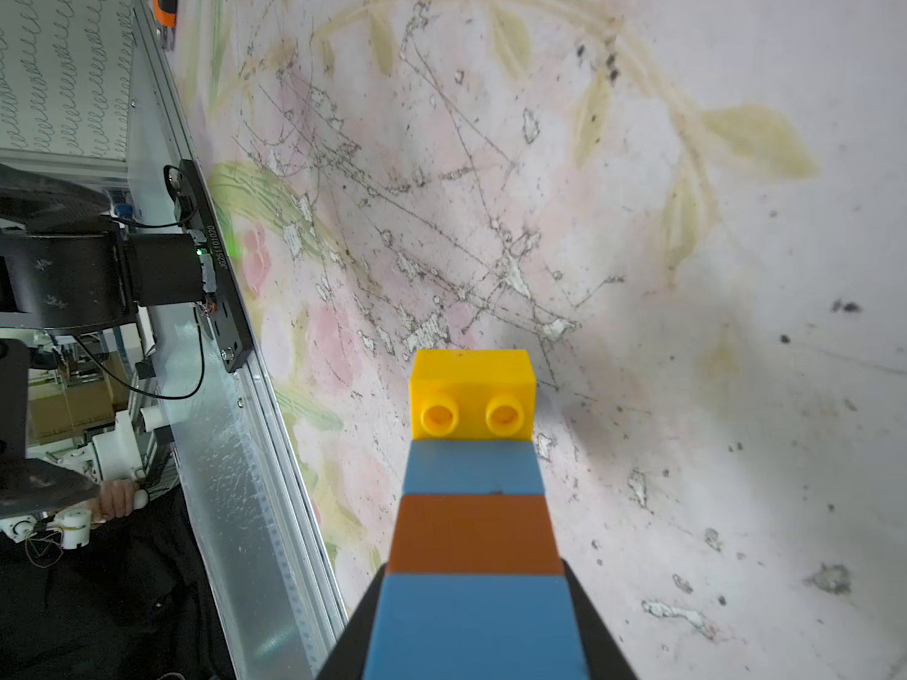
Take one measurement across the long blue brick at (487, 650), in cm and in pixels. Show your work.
Physical size: about 3.3 cm
Opposite edges: (369, 650), (582, 650)
Size in the image = 582 - 369 = 213 px
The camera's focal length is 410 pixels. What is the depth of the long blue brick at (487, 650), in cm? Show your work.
Distance = focal length * physical size / size in the image = 410 * 3.3 / 213 = 6.4 cm
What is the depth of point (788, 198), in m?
0.100
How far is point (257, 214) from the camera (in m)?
0.327
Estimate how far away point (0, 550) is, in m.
0.824
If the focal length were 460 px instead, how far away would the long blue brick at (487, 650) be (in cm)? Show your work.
Distance = focal length * physical size / size in the image = 460 * 3.3 / 213 = 7.1 cm
